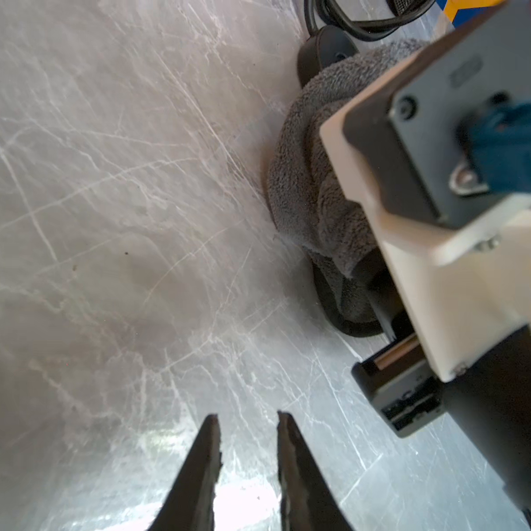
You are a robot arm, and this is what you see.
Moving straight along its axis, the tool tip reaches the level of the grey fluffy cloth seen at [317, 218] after 3.3 inches.
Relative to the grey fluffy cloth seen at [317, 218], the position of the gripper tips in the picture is lower.
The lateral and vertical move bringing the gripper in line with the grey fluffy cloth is 1.3 inches right and 1.5 inches up.
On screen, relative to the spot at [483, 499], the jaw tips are higher.
